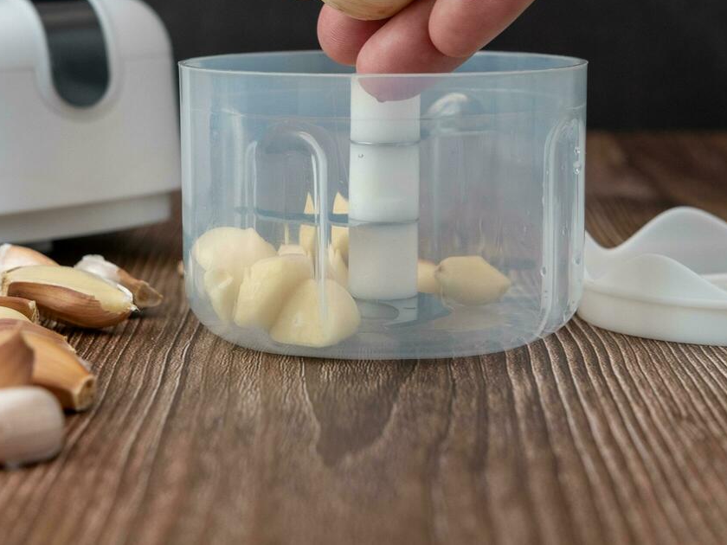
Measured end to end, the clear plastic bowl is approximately 3.1 inches.
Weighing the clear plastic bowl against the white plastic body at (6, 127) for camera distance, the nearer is the clear plastic bowl.
